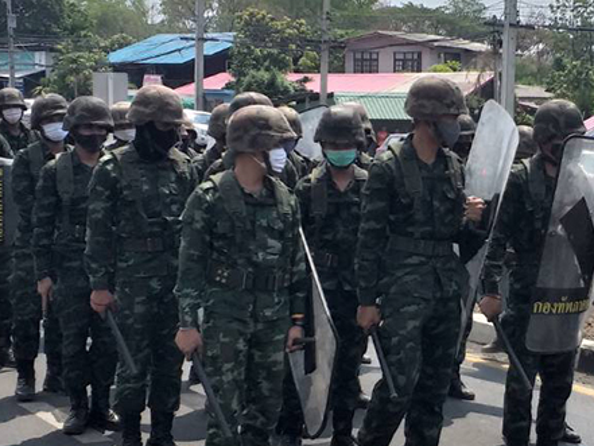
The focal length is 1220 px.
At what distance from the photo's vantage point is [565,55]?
58.0 m

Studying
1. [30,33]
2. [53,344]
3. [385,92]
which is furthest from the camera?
[30,33]

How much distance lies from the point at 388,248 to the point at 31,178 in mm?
2959

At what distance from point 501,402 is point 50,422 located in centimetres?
276

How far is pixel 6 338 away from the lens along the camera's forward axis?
835 centimetres

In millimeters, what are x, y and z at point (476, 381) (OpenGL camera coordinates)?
(1206, -1073, -8163)

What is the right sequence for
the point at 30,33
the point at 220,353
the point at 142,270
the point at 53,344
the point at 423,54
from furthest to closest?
1. the point at 30,33
2. the point at 423,54
3. the point at 53,344
4. the point at 142,270
5. the point at 220,353

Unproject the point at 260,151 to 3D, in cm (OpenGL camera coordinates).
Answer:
(-15, 29, -507)

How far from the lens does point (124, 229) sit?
19.9 ft

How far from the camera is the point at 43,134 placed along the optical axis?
744cm

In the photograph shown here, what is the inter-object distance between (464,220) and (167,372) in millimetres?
1742

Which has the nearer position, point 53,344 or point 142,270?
point 142,270

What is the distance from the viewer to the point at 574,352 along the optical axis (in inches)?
219

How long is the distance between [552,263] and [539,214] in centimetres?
24

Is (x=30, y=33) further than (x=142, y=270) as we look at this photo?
Yes

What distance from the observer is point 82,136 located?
6870 mm

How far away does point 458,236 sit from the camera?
5300 millimetres

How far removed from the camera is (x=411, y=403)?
538 centimetres

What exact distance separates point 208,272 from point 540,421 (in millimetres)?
1765

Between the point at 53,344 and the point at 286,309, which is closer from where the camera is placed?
the point at 286,309

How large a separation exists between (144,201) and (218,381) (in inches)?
52.6

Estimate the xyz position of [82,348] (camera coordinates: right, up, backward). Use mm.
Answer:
(-1133, -667, -6659)

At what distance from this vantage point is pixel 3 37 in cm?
7123
